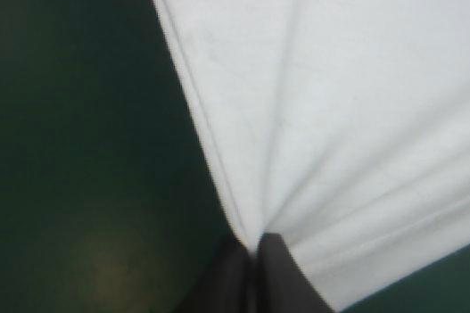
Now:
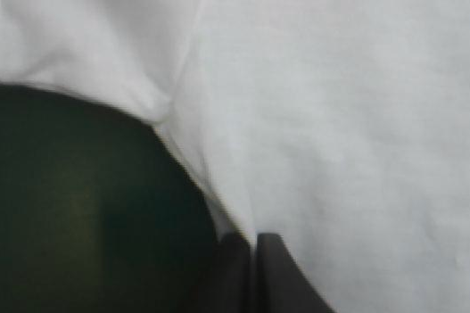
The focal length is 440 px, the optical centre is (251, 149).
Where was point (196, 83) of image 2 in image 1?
out of view
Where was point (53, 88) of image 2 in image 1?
out of view
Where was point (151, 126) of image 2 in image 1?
out of view
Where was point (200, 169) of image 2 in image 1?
out of view
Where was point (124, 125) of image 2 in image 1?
out of view
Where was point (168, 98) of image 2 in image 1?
out of view
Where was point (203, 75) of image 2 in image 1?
out of view
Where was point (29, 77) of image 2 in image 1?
out of view
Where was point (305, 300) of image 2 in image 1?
on the gripper
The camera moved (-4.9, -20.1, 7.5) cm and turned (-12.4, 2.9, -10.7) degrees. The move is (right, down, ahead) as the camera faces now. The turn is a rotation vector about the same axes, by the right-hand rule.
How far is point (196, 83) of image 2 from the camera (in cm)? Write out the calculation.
Same point in image 1: out of view, so can't triangulate
Estimated depth ≈ 11.2 cm
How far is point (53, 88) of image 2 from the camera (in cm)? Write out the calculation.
Same point in image 1: out of view, so can't triangulate
Estimated depth ≈ 11.1 cm
